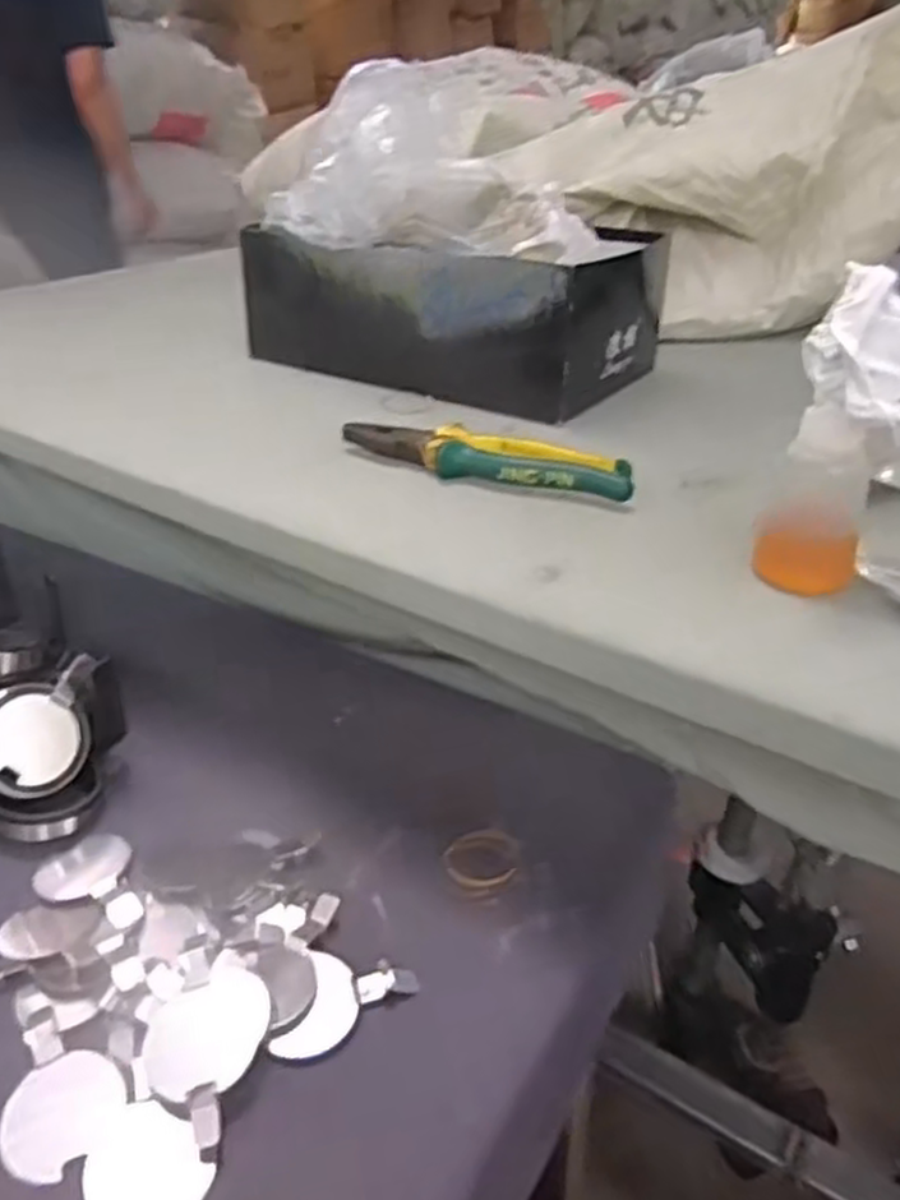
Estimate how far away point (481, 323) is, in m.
0.76
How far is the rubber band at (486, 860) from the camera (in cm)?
57.2
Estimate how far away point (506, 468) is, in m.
0.60
